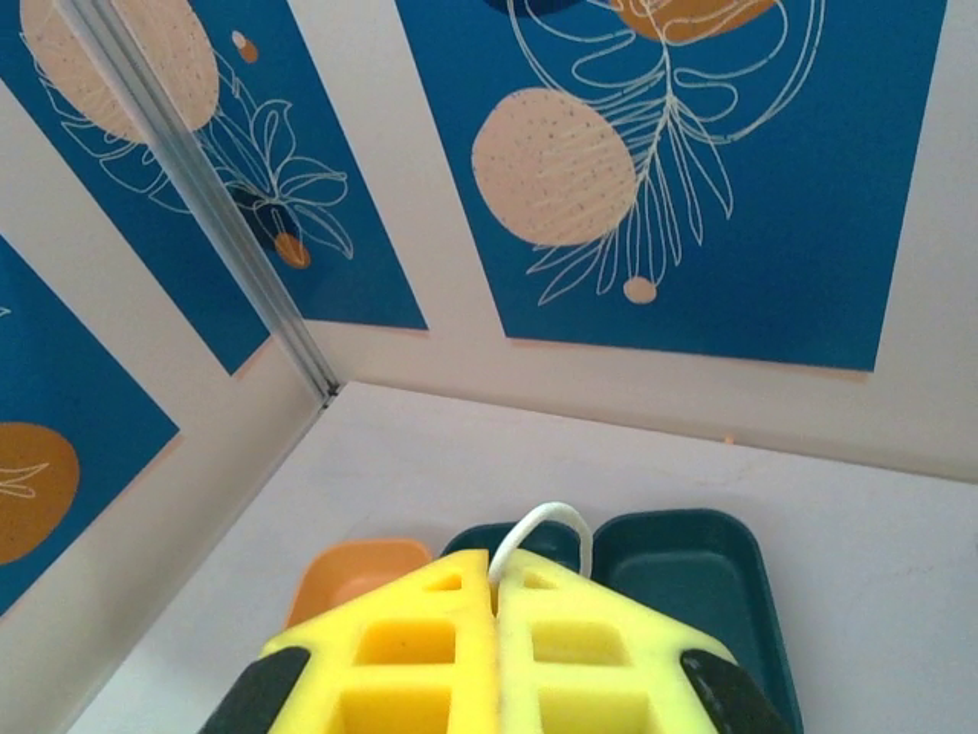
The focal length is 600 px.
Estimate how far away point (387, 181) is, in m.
0.694
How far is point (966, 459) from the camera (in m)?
0.615
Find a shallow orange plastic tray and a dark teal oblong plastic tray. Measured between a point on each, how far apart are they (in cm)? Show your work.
Shallow orange plastic tray: pixel (352, 569), depth ≈ 71.4 cm
Dark teal oblong plastic tray: pixel (691, 565), depth ≈ 62.8 cm
Difference in the image plane ≈ 37.7 cm
Depth difference = 71.4 - 62.8 = 8.6 cm
Straight-line distance = √(difference in the image plane² + depth difference²) = √(37.7² + 8.6²) = 38.7 cm
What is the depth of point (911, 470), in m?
0.654
